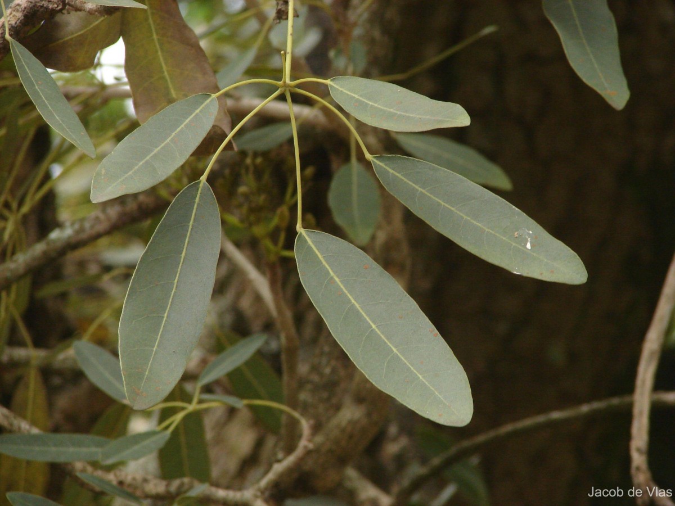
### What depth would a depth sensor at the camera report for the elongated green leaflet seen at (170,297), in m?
Around 0.313 metres

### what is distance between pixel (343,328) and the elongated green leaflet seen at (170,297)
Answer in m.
Around 0.069 metres

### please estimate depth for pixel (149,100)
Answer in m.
Around 0.371 metres

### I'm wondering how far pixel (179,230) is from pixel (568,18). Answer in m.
Around 0.215 metres

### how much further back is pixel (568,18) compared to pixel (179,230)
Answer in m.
Around 0.064 metres

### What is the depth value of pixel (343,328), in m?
Around 0.312 metres

